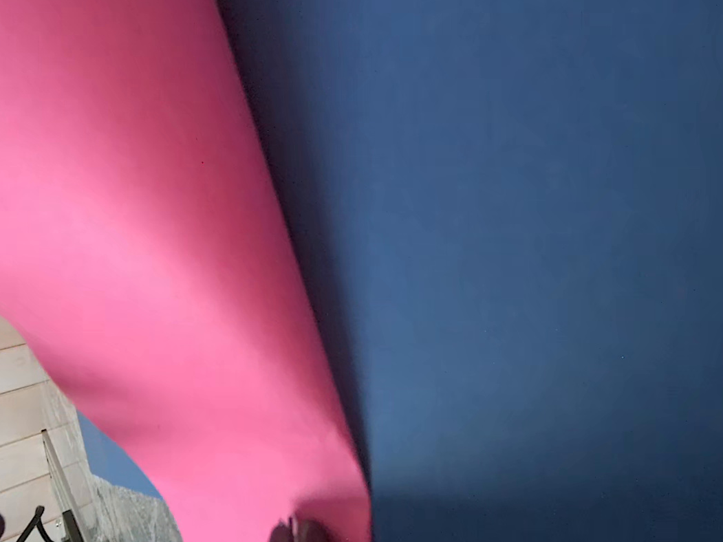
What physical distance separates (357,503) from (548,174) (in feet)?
0.200

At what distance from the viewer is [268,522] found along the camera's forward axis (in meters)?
0.104

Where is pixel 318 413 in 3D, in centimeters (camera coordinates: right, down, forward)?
(-0.8, 2.4, 8.2)

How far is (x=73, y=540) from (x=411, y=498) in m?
0.571

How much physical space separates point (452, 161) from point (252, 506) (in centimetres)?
9.3

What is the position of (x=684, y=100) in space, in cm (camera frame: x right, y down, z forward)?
(2.5, -1.3, 4.1)

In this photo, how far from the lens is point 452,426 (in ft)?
0.209

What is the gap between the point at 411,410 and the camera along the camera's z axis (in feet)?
0.226

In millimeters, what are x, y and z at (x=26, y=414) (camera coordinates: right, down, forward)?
(-517, 206, 643)

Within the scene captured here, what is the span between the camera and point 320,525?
8.8 centimetres

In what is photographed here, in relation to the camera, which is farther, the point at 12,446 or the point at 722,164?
the point at 12,446

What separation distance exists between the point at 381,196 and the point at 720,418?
0.040 m

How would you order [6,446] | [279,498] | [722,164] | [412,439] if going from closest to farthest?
1. [722,164]
2. [412,439]
3. [279,498]
4. [6,446]

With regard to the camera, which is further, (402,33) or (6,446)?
(6,446)

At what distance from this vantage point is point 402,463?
0.072m

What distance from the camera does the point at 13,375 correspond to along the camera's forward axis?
627mm

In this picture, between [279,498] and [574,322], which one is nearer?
[574,322]

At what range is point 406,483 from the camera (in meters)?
0.072

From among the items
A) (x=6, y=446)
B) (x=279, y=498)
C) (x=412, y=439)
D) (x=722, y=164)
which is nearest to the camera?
(x=722, y=164)

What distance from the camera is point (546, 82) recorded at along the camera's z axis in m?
0.046

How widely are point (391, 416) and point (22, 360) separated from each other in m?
0.771

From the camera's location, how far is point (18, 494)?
64.4 cm
